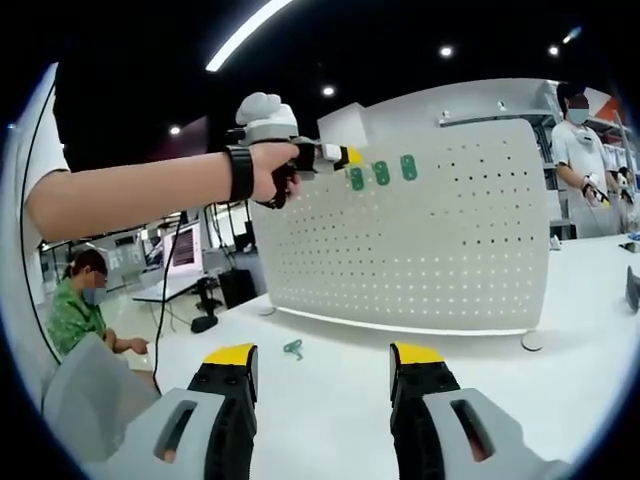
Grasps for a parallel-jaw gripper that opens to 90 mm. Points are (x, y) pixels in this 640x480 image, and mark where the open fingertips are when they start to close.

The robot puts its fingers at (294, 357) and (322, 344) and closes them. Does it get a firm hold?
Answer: No

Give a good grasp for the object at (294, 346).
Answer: [[279, 353], [307, 342]]

